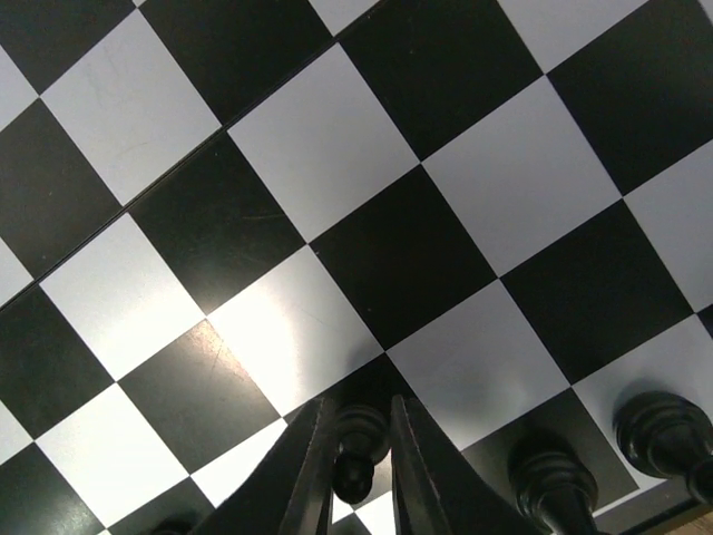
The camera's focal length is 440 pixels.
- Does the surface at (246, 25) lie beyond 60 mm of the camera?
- Yes
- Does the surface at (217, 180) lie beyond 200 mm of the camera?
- No
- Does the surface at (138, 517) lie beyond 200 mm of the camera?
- No
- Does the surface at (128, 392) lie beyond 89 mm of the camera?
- Yes
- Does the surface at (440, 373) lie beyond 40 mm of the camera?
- Yes
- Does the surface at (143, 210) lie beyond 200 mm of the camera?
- No
